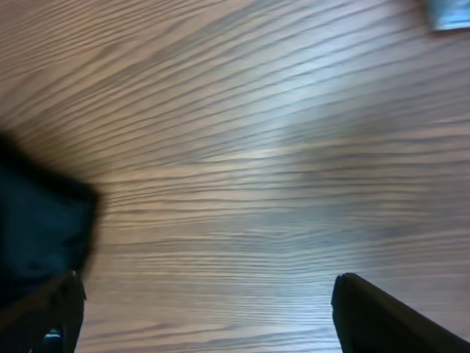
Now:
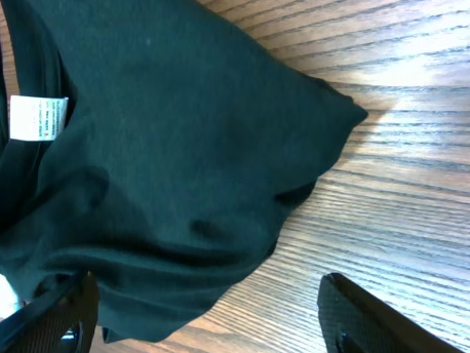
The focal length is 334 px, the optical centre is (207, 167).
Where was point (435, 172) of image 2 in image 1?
[136, 215]
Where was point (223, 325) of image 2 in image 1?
hidden
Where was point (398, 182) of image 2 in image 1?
[126, 221]
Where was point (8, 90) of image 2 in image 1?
out of view
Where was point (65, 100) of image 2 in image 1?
out of view
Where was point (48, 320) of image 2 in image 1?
on the gripper
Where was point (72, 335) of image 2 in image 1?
on the gripper
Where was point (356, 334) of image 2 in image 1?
on the gripper
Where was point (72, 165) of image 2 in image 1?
out of view
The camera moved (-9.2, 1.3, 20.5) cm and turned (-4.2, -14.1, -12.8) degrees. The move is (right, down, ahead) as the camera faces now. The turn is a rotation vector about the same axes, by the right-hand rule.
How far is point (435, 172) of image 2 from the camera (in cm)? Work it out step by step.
Match in image 1: (136, 215)
Lens distortion: small
Without the rotation = (136, 215) rotated by (4.2, 14.1, 12.8) degrees = (213, 182)
Shift in x = 213 - 435 = -222 px
Pixels from centre = 213 - 207 = 6 px
Depth = (focal length * move right - pixels from centre * move ahead) / shift = (334 * (-9.2) - 6 * 20.5) / (-222) = (-3072.8 - 123) / (-222) = -3195.8 / (-222) = 14.4 cm
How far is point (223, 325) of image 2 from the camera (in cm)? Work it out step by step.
Match in image 1: hidden, so can't triangulate
Estimated depth ≈ 22.8 cm
